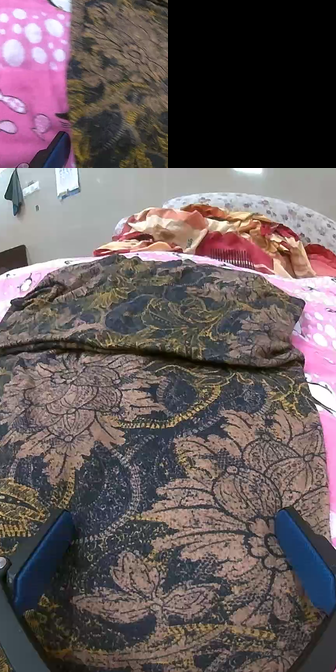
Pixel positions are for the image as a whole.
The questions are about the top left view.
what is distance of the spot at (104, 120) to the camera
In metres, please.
Somewhere near 0.124 m.
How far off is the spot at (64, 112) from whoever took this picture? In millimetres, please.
Close to 117 mm.
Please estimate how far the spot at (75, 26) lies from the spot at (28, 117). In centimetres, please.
9.9 cm or so.
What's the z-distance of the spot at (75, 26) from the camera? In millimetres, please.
Roughly 158 mm.
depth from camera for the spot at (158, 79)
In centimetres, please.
The spot at (158, 79) sits about 16.5 cm away.
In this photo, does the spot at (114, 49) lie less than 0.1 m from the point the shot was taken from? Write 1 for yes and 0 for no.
0
